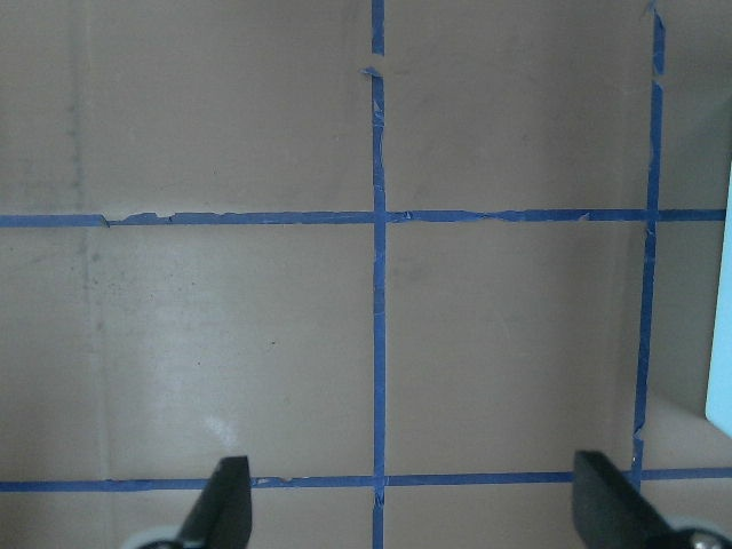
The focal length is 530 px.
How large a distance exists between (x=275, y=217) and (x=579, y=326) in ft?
0.936

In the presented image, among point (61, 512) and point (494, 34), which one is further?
point (61, 512)

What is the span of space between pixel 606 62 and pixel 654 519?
0.426 metres

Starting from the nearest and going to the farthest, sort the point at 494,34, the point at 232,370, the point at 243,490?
the point at 243,490 < the point at 494,34 < the point at 232,370

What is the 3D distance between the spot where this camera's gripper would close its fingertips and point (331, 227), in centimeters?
31.6

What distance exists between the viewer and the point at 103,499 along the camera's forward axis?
0.483m

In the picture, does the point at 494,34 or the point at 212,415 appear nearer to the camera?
the point at 494,34

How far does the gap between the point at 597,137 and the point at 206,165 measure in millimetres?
334

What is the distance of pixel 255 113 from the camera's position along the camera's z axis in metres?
0.443

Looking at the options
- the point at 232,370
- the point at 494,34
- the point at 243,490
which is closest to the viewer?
the point at 243,490

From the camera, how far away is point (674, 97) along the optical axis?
0.449 meters

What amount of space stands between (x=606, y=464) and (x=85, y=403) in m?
0.467

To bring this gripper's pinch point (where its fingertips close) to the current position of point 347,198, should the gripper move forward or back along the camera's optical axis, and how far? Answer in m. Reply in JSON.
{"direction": "forward", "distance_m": 0.293}

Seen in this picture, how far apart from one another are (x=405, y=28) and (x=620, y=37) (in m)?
0.181

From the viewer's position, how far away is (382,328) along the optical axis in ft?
1.536

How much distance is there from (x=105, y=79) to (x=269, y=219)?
0.176m

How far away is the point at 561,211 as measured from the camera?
0.459m

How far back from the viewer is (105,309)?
0.460 metres

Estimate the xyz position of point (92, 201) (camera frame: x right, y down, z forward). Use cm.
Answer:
(-23.9, -5.9, 44.9)

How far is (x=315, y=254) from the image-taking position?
458 mm

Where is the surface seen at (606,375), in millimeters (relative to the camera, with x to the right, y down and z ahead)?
(212, 95, 478)

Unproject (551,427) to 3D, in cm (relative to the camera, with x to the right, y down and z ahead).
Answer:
(16.4, 14.3, 48.3)

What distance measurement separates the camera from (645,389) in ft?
1.578

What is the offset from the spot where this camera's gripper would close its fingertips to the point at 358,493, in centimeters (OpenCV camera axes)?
(-2.4, 14.6, 32.8)

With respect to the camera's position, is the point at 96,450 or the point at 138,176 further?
the point at 96,450

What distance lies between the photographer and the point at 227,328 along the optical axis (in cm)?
46.5

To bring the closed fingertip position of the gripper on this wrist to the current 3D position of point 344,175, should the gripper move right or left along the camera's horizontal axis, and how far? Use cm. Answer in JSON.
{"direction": "left", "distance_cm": 3.5}
